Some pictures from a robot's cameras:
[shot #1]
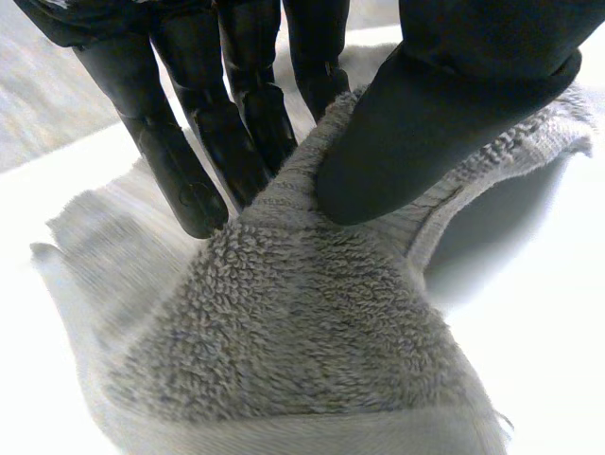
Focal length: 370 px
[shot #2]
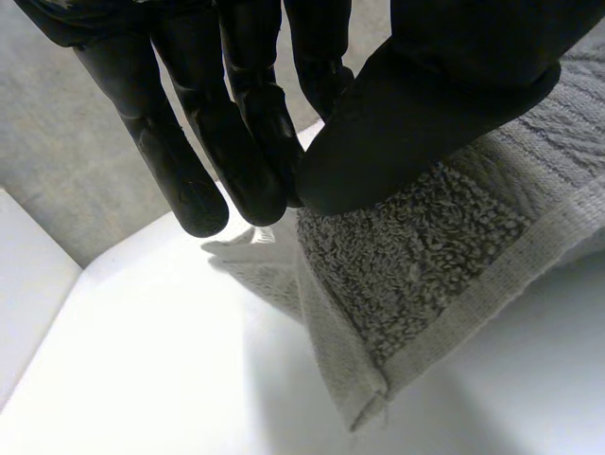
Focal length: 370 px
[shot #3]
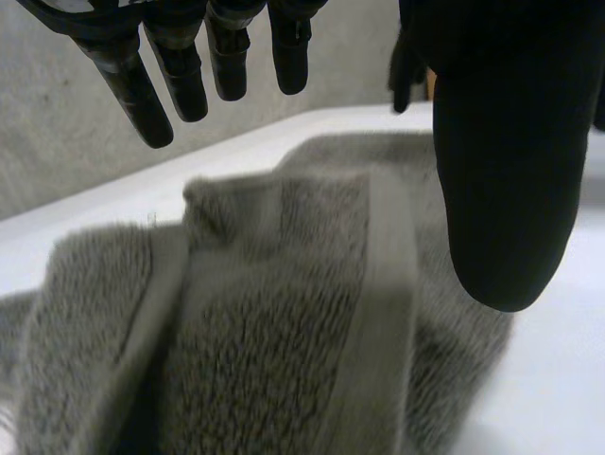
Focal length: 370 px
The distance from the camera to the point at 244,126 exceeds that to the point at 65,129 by 230 mm.
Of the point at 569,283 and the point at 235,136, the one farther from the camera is the point at 235,136.
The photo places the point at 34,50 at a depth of 553 mm.
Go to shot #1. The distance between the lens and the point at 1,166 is 581 mm.
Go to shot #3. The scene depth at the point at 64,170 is 607 mm.
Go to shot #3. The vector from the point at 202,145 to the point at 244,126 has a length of 114 mm.
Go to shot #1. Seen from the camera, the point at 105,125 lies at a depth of 661 mm.
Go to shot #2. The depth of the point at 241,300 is 303 mm.
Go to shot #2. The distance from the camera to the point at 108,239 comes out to 660 mm.
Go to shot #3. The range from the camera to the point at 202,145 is 765 mm.
